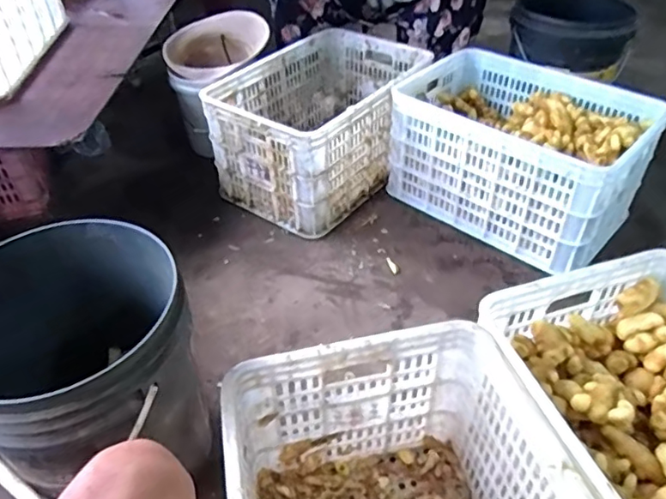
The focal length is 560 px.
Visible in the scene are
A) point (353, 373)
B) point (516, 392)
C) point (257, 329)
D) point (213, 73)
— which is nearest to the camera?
point (516, 392)

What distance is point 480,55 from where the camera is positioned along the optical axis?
5.000ft

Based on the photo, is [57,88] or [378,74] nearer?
[57,88]

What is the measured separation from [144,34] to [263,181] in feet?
2.061

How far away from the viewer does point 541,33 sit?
1.466 metres

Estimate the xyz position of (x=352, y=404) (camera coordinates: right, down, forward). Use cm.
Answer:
(2.7, 22.2, 80.1)

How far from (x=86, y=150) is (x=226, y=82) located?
527 mm

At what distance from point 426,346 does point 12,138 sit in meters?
0.972

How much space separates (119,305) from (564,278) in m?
0.664

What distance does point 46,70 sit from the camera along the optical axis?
140.1cm

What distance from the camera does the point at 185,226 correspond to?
1.394 m

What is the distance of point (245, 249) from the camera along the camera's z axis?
4.339ft

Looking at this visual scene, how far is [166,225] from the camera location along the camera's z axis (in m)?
1.392

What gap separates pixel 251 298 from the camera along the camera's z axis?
1192mm

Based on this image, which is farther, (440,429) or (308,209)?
(308,209)

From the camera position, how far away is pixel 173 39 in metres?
1.589

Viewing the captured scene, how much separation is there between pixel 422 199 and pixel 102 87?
0.828 meters

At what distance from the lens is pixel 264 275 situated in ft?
4.119

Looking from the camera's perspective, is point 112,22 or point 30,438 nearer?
point 30,438

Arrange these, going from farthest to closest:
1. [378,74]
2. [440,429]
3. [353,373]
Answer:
[378,74]
[440,429]
[353,373]

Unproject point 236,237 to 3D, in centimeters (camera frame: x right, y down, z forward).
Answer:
(-23.5, -2.8, 134.7)

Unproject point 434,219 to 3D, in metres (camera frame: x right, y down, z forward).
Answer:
(0.260, -0.078, 1.439)

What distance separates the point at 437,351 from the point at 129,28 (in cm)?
140.5
